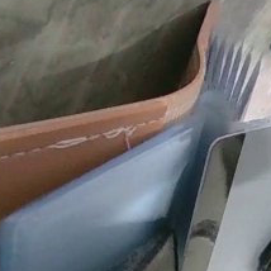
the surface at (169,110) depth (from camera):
11.7 cm.
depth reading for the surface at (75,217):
10.6 cm.
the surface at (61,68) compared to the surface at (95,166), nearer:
The surface at (95,166).
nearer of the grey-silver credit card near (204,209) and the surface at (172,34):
The grey-silver credit card near (204,209).
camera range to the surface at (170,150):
12.0 cm.
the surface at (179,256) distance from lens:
14.7 cm.
